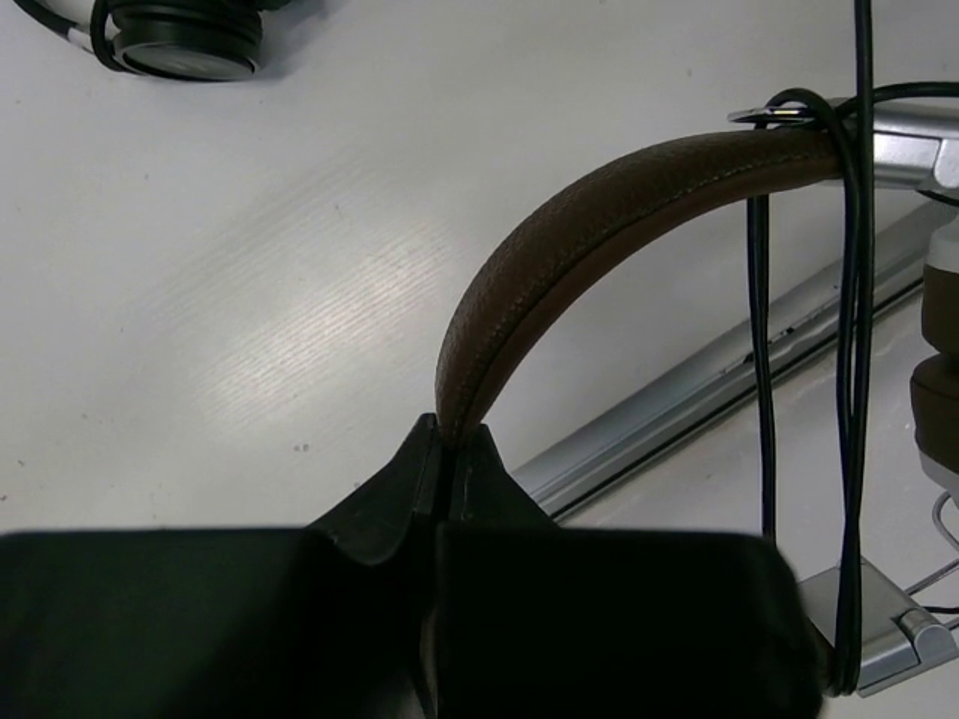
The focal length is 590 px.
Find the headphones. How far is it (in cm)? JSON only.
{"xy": [201, 41], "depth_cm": 27.0}
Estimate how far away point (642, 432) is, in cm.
35.2
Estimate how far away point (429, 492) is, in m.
0.094
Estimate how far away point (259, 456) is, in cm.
35.5
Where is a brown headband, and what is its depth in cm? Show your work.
Position in the image: (657, 187)
Opposite edges: (437, 369), (775, 131)
Size in the image = √((775 − 437)² + (369 − 131)²) = 413 px
Real size ≈ 8.2 cm
Depth = focal length × real size / size in the image = 590 × 8.2 / 413 = 11.7 cm
